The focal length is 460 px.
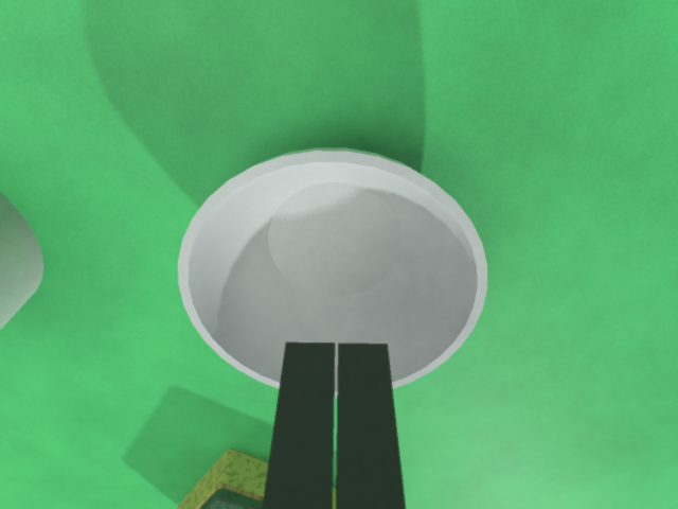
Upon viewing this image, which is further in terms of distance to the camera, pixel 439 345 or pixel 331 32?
pixel 439 345

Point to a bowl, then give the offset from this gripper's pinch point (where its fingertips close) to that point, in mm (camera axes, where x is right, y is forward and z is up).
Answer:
[332,263], offset (-2, 59, 25)

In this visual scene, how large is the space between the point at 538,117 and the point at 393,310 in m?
0.081

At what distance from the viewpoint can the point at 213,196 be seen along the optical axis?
0.408ft

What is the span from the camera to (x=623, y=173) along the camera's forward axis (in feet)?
0.505

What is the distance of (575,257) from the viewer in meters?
0.173

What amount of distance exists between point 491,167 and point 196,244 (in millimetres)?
97

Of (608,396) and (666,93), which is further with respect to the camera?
(608,396)

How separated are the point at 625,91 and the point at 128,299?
191 millimetres

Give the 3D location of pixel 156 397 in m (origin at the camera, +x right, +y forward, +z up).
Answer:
(-0.087, 0.222, -0.068)

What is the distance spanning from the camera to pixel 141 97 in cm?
14.4

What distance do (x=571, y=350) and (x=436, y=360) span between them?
7.9cm

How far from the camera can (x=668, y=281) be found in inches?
7.00

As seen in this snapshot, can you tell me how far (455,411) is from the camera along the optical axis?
0.733 ft

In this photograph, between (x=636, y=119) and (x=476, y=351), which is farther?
(x=476, y=351)

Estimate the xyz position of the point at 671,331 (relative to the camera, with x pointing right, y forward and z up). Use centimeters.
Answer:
(13.7, 19.2, -3.2)

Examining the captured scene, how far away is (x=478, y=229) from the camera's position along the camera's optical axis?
0.167 metres

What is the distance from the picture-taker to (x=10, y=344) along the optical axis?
0.205 meters
